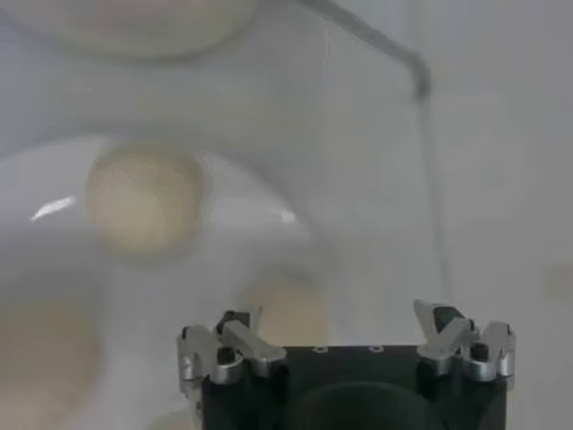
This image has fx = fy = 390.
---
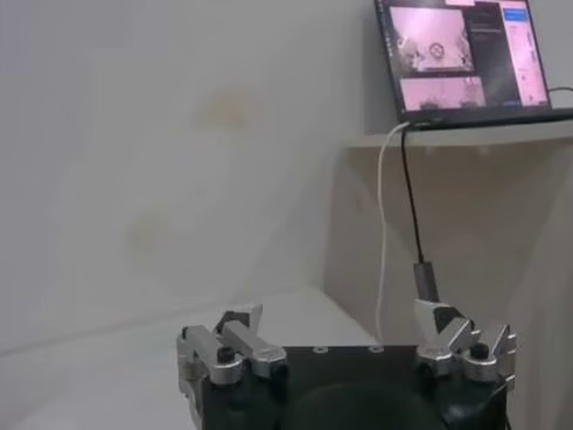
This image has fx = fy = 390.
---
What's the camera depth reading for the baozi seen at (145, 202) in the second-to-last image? 13.0 inches
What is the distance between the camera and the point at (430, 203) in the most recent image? 29.6 inches
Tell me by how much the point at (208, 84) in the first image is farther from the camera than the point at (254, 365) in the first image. 8.7 inches
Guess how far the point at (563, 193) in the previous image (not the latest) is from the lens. 13.0 inches
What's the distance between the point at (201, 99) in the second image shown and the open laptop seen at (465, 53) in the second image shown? 18.7 inches
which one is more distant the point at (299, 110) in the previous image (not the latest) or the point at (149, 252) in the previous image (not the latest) the point at (299, 110) in the previous image (not the latest)
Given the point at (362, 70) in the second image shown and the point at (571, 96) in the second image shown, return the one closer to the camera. the point at (362, 70) in the second image shown
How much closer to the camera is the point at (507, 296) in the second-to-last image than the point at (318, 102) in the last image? 12.0 inches
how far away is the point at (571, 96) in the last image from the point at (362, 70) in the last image 21.1 inches
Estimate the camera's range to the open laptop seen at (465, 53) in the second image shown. 26.6 inches
